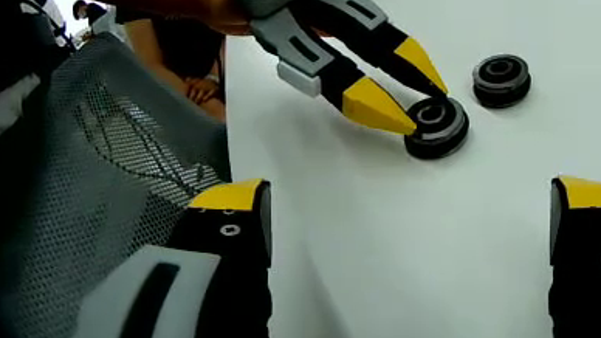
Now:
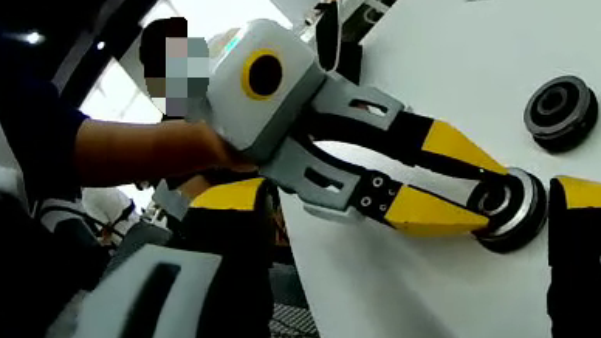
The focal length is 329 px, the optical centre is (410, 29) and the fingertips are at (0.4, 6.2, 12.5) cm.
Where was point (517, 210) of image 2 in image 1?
[444, 128]
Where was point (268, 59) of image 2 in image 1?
out of view
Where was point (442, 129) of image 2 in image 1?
[412, 45]
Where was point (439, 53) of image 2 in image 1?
[419, 1]
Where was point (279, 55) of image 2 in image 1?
out of view
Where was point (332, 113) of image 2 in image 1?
[329, 4]
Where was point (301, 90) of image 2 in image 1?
out of view
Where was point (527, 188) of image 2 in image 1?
[458, 115]
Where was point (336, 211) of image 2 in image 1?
[305, 76]
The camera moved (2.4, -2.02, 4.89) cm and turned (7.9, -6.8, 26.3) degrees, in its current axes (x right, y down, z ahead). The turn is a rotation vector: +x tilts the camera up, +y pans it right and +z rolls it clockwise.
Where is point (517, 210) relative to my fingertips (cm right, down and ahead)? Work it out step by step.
Match in image 1: (444, 128)
Lens distortion: too large to triangulate
Depth ≈ 12.9 cm
Right of the camera ≈ 4.9 cm
Down from the camera ≈ 8.3 cm
From the fingertips = (right, down, depth) - fingertips = (4.9, 8.3, 12.9) - (0.4, 6.2, 12.5) = (4.5, 2.1, 0.4) cm
Would closing now pinch that exact spot? no
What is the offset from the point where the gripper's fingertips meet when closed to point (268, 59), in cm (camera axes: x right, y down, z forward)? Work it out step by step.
Match in image 1: out of view, so can't triangulate
Depth ≈ 16.3 cm
Right of the camera ≈ -7.6 cm
Down from the camera ≈ 1.6 cm
From the fingertips = (right, down, depth) - fingertips = (-7.6, 1.6, 16.3) - (0.4, 6.2, 12.5) = (-8.0, -4.6, 3.8) cm
Would closing now pinch that exact spot? no
